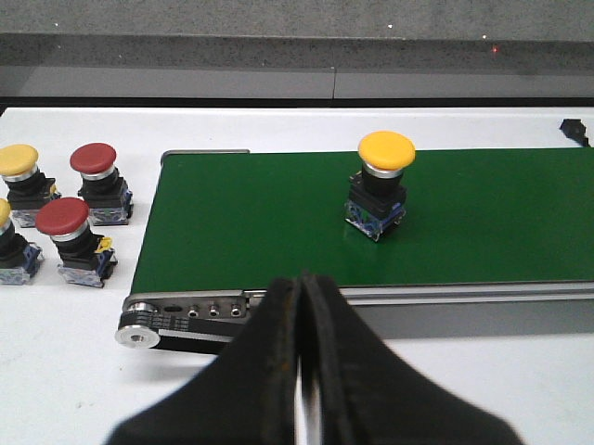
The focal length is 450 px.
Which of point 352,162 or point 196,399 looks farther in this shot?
point 352,162

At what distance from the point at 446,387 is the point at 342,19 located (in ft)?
1.41

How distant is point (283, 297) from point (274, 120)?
1.582 feet

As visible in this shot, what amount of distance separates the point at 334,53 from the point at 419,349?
1.145 ft

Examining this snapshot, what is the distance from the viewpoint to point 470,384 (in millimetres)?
337

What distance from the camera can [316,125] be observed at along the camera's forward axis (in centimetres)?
56.6

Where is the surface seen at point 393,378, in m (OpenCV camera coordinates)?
(0.015, 0.027, 0.070)

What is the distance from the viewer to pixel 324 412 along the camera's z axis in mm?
70

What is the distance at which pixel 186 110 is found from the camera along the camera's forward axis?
581 mm

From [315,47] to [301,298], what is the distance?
1.541 ft

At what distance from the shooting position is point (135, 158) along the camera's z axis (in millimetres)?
511

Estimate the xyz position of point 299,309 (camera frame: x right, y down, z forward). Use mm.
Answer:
(0, 25, 107)

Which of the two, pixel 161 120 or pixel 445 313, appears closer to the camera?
pixel 445 313

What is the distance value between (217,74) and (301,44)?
0.11 metres

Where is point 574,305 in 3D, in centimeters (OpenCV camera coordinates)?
(23.3, 8.8, 38.8)

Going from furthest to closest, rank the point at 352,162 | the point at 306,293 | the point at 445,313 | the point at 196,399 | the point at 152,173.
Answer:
1. the point at 152,173
2. the point at 352,162
3. the point at 445,313
4. the point at 306,293
5. the point at 196,399

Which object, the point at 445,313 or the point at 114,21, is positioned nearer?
the point at 445,313

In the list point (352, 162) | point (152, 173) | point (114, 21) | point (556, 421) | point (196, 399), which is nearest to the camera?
point (196, 399)

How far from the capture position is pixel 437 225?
35.5 cm

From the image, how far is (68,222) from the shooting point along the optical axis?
0.34 metres

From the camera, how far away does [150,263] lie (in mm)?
323

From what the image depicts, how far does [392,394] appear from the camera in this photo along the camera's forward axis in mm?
66
